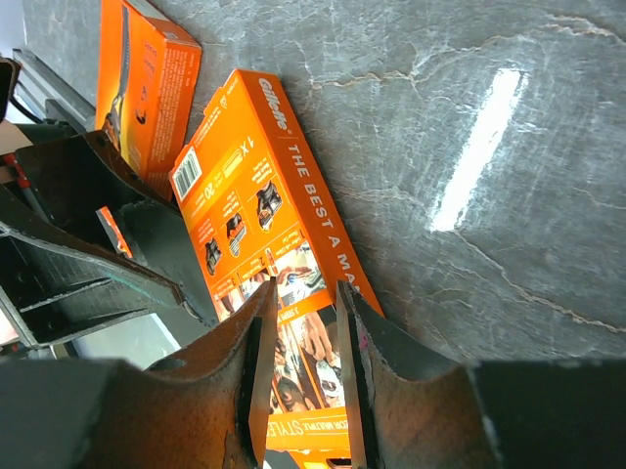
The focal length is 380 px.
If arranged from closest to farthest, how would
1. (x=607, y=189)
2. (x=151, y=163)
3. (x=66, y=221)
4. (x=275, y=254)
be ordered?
(x=607, y=189) < (x=275, y=254) < (x=66, y=221) < (x=151, y=163)

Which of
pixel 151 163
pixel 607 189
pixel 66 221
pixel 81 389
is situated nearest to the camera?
pixel 81 389

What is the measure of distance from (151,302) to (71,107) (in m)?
0.346

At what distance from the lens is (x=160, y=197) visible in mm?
261

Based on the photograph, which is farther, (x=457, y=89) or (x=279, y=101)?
(x=279, y=101)

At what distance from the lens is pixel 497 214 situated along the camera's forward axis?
0.130 m

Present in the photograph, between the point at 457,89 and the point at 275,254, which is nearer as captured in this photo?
the point at 457,89

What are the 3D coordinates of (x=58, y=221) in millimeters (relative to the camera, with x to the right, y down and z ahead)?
(-152, -8, 227)

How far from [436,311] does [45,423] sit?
0.143m

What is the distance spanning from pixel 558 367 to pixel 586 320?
10.6cm

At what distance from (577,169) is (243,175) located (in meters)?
0.132

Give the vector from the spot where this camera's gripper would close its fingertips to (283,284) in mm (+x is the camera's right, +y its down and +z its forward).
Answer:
(-11, 2, 24)

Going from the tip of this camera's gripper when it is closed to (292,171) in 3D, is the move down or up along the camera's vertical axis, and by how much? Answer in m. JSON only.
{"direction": "up", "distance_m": 0.049}

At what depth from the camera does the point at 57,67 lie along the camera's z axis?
17.79 inches

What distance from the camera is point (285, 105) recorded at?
181 millimetres

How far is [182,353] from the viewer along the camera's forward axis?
0.264 ft

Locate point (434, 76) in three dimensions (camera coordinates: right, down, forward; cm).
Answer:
(4.4, -5.7, 13.7)

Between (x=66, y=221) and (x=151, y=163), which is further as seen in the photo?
(x=151, y=163)

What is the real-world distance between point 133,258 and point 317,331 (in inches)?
6.81

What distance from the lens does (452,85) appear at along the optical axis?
0.133 meters

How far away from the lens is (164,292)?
0.194 m

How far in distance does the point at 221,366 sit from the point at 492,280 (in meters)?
0.105

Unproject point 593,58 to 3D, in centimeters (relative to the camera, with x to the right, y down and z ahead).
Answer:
(7.8, -4.9, 10.5)

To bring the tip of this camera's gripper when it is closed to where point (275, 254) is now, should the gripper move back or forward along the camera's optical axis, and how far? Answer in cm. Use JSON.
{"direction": "forward", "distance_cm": 2.5}

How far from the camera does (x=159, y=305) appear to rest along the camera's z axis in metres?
0.198

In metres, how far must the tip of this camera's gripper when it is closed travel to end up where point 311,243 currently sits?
0.019

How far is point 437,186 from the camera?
14.3 centimetres
